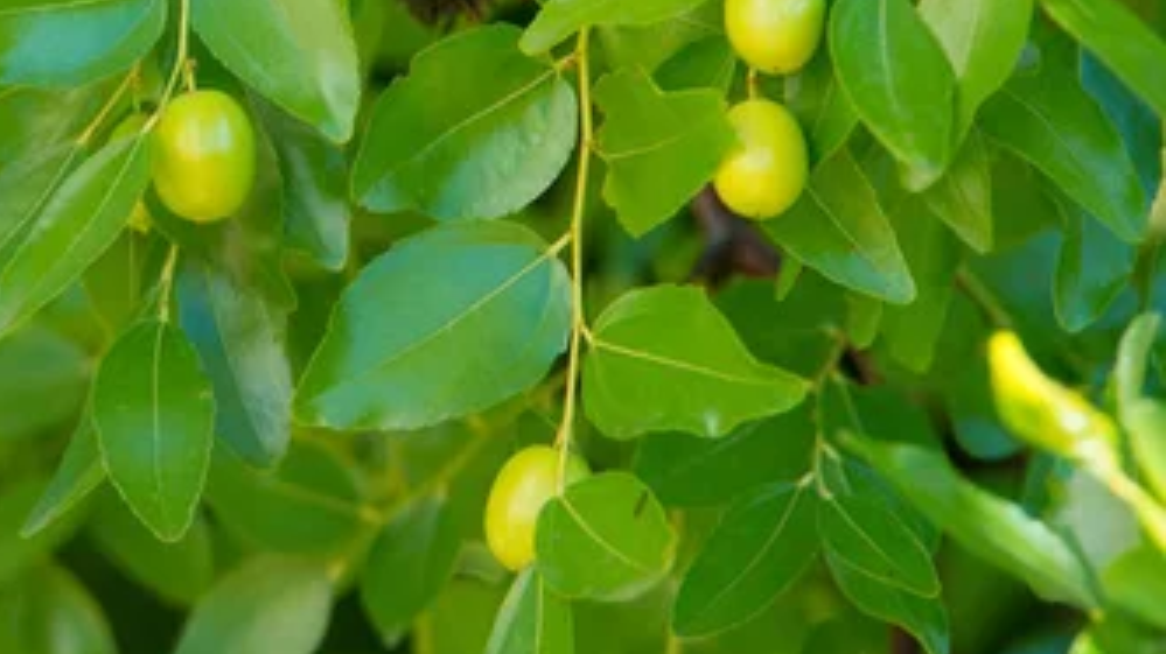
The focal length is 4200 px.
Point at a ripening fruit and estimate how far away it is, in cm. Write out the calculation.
Position in the image: (204, 155)
Edge pixels: (201, 222), (204, 89)
Size in the image = √((204 - 201)² + (222 - 89)²) = 133 px
True size ≈ 2.2 cm
Distance = focal length × true size / size in the image = 4200 × 2.2 / 133 = 69.5 cm
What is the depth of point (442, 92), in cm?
70.8
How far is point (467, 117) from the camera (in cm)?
71.1
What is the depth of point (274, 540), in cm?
86.4
